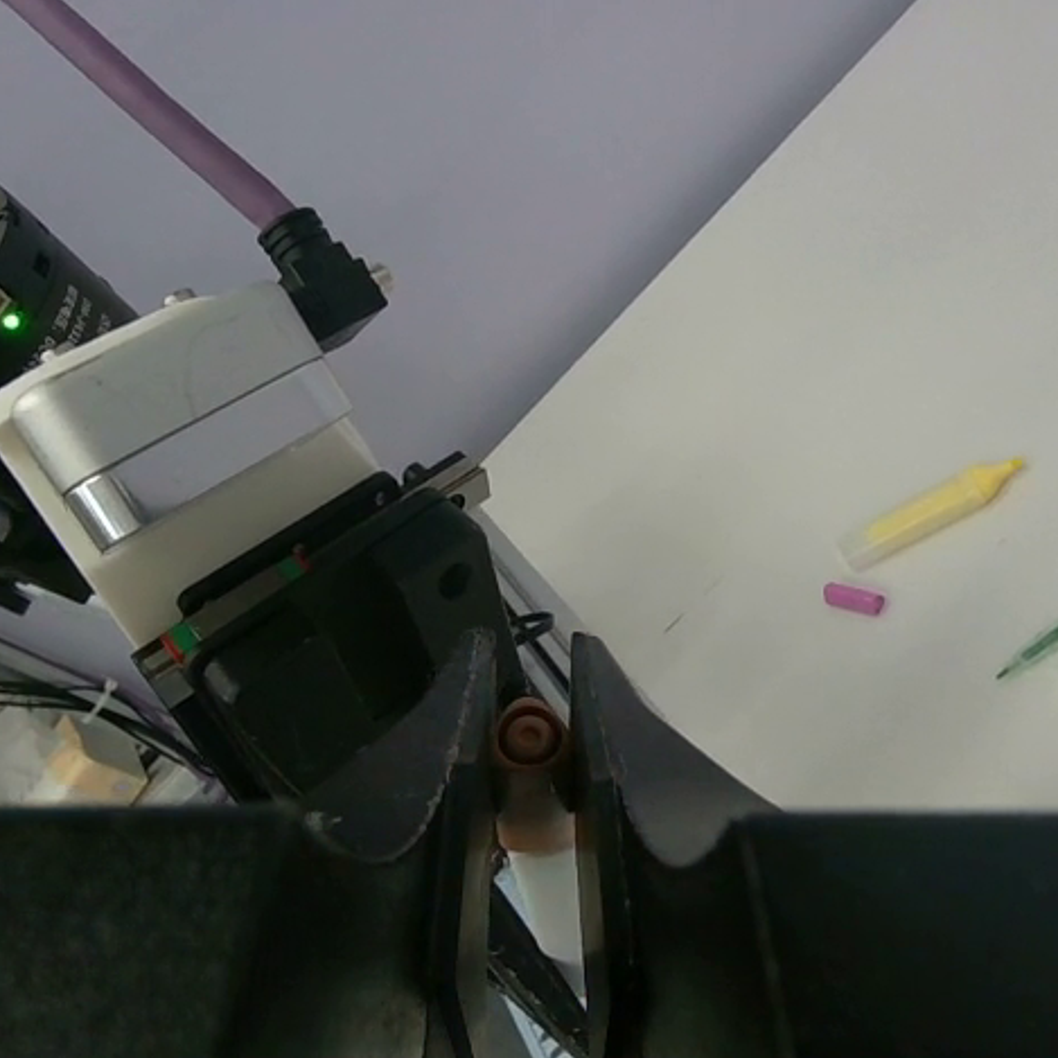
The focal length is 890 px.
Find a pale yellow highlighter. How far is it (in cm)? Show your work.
Pixel: (977, 486)
Edge pixels: (847, 558), (1023, 461)
Size in pixels = √((1023 - 847)² + (558 - 461)²) = 201 px
Physical size ≈ 10.3 cm
Depth = focal length × physical size / size in pixels = 890 × 10.3 / 201 = 45.6 cm
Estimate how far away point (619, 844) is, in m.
0.066
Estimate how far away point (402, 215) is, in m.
0.672
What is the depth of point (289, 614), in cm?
16.4
